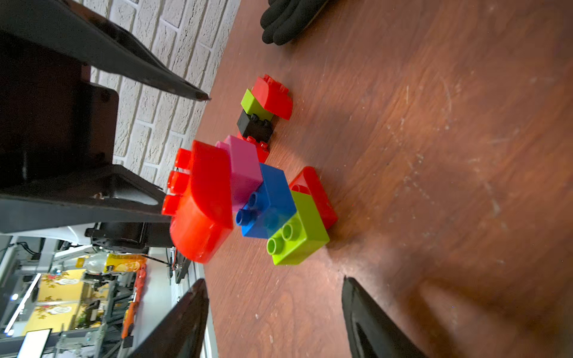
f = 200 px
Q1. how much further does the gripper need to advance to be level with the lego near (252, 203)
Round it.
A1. ~3 cm.

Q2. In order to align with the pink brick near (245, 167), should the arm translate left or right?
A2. Left.

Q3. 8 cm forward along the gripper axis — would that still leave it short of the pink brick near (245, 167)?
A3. No.

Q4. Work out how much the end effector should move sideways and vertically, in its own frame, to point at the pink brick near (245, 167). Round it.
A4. Left: 2 cm; up: 4 cm.

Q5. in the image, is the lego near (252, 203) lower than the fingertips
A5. No.

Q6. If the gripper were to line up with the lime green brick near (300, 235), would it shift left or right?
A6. Right.

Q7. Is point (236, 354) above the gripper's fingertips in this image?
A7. No.

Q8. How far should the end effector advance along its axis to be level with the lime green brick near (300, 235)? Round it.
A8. ~2 cm.

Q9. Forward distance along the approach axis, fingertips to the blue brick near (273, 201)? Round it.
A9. ~3 cm.

